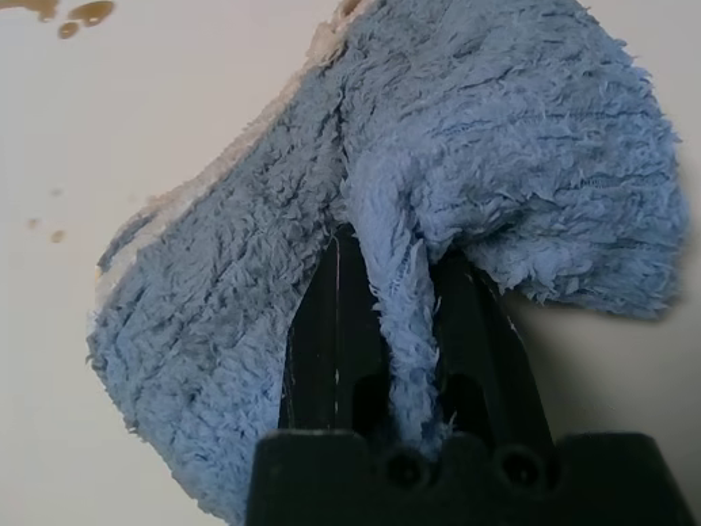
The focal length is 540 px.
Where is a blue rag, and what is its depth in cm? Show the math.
Pixel: (471, 115)
Endpoints: (107, 390), (643, 71)
Size in the image = sqrt((643 - 107)^2 + (390 - 71)^2) = 624 px
Actual size: about 11.9 cm
Distance from the camera = focal length * actual size / size in the image = 540 * 11.9 / 624 = 10.3 cm
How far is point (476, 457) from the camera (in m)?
0.061
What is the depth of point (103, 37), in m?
0.198
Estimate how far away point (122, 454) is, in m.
0.131
